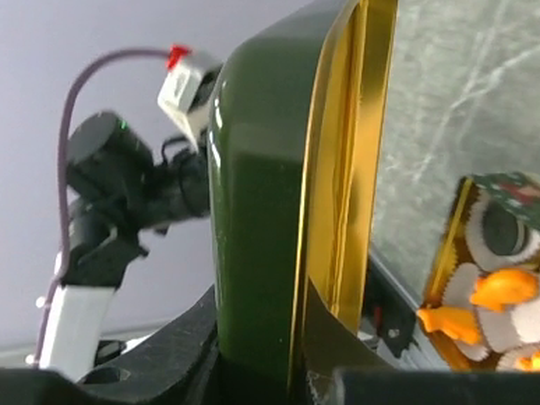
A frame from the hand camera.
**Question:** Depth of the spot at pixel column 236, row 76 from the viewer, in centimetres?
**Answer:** approximately 8.0 centimetres

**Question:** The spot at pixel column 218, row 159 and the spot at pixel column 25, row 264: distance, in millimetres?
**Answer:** approximately 881 millimetres

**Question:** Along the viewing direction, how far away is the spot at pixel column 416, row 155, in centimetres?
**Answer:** approximately 61.0 centimetres

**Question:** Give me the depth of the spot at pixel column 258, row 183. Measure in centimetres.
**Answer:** approximately 7.6 centimetres

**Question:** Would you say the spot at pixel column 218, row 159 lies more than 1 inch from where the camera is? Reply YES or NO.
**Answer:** YES

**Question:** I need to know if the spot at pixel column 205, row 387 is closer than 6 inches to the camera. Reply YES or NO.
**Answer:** YES

